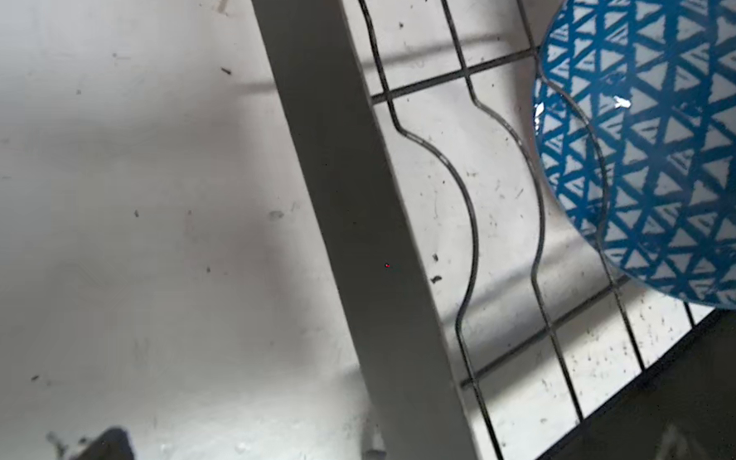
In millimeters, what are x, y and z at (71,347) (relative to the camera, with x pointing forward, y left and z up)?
(160, 79, -28)

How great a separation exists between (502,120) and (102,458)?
17.5cm

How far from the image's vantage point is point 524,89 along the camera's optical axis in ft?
0.750

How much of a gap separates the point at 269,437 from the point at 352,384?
29 millimetres

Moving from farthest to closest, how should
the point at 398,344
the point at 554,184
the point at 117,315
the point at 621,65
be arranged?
the point at 554,184 → the point at 621,65 → the point at 117,315 → the point at 398,344

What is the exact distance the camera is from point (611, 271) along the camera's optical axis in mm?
240

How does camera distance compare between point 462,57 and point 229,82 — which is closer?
point 229,82

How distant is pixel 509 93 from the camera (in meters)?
0.225

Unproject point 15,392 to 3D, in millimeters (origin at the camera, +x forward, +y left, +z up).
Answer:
(155, 89, -37)

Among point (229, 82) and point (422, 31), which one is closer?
point (229, 82)

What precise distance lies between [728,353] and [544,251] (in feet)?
0.242

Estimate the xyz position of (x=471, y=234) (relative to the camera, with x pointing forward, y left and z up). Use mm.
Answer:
(214, -40, 0)

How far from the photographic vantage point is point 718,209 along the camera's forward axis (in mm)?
195

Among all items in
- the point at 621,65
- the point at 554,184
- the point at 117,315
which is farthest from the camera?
the point at 554,184

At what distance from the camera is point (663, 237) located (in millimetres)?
208

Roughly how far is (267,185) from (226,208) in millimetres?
14

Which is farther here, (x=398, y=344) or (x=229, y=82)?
(x=229, y=82)

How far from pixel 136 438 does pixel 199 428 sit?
16 mm

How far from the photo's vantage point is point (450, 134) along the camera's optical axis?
0.694ft

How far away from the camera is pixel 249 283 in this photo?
0.180 meters

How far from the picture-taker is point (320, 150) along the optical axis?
145 millimetres

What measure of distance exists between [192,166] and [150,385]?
0.059 m

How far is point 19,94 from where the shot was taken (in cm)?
15.4
